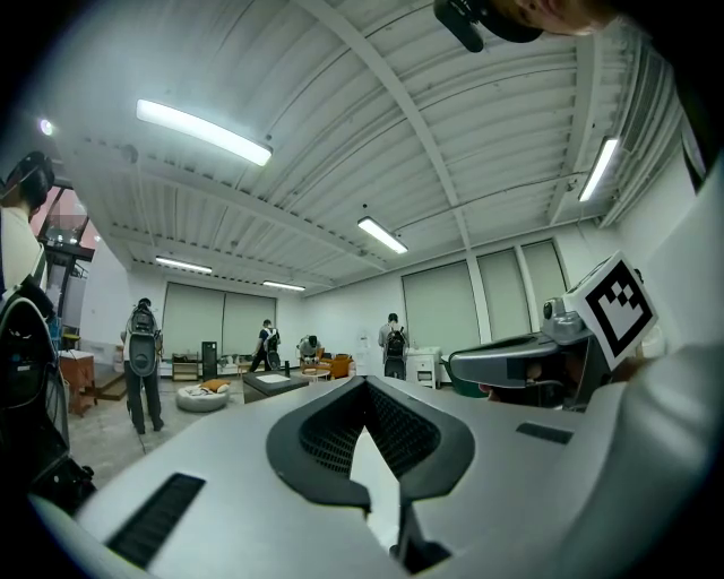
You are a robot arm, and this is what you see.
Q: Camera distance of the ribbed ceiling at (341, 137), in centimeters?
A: 126.1
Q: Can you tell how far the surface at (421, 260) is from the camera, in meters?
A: 3.708
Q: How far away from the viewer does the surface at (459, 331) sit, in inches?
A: 126.3
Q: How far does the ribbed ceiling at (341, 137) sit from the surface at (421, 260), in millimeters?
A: 2969
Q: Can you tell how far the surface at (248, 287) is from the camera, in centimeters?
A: 488.8
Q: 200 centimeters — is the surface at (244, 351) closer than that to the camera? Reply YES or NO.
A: NO
